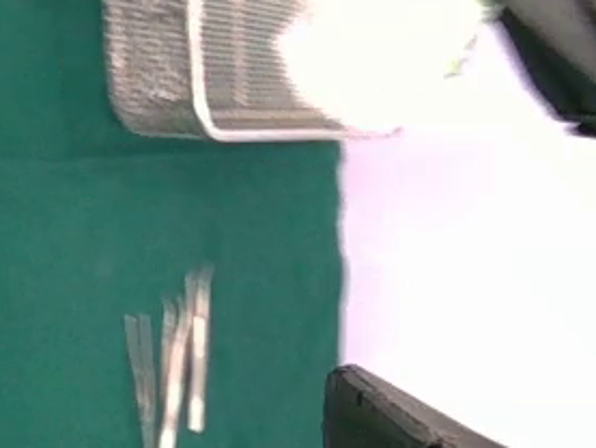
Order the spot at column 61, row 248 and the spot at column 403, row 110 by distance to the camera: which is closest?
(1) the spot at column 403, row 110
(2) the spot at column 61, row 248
(1) the spot at column 403, row 110
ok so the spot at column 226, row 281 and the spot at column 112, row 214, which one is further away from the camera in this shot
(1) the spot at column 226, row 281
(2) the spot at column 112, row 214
(1) the spot at column 226, row 281
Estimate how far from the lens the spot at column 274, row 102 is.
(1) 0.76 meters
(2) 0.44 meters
(1) 0.76 meters
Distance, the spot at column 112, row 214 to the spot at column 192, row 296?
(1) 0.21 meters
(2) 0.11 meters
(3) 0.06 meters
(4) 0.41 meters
(2) 0.11 meters
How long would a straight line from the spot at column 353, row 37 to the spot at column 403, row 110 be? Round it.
0.04 meters
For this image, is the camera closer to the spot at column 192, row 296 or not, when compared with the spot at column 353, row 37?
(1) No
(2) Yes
(1) No
